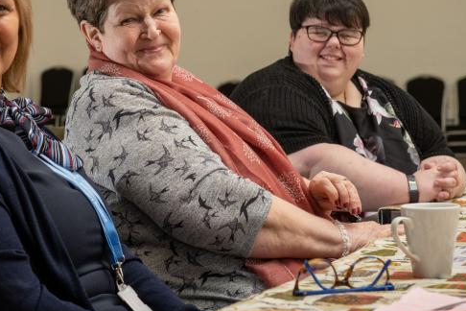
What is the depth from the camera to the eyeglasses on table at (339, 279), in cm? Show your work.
Edge pixels: (294, 280), (390, 274)
Physical span across the line of sight ≈ 13.6 cm
Apparent span = √((390 − 294)² + (280 − 274)²) = 96 px
Focal length ≈ 930 px
Distance = focal length × physical span / apparent span = 930 × 13.6 / 96 = 131.8 cm
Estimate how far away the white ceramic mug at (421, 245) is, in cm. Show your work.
Edge pixels: (425, 202), (425, 278)
Physical span across the line of sight ≈ 10.6 cm
Apparent span = 278 − 202 = 76 px
Distance = focal length × physical span / apparent span = 930 × 10.6 / 76 = 129.7 cm
